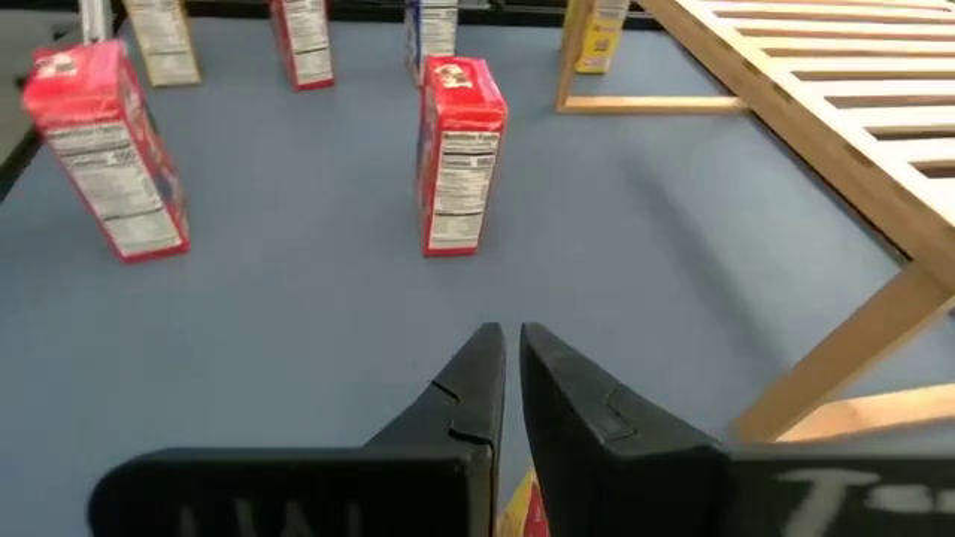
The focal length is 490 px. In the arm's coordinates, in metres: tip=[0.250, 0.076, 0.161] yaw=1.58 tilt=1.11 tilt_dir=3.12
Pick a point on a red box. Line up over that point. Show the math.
Red box: at (84, 105)
Where the gripper would land: below the picture
Gap right in the picture: about -0.214 m
Gap up in the picture: about 0.170 m
Picture right, in the arm's axes = (cos(yaw), sin(yaw)) = (cos(1.58), sin(1.58)) = (-0.009, 1.000)
Picture up, in the arm's axes = (-sin(yaw), cos(yaw)) = (-1.000, -0.009)
Move = gap right * picture right + gap up * picture up = -0.214 * (-0.009, 1.000) + 0.170 * (-1.000, -0.009) = (-0.168, -0.216) m
Goal = tip + move = (0.250, 0.076) + (-0.168, -0.216) = (0.082, -0.140) m
Distance to move = sqrt((-0.168)^2 + (-0.216)^2) = 0.274 m
Lined up before moving (within 0.02 m)? 0.274 >= 0.02, so no
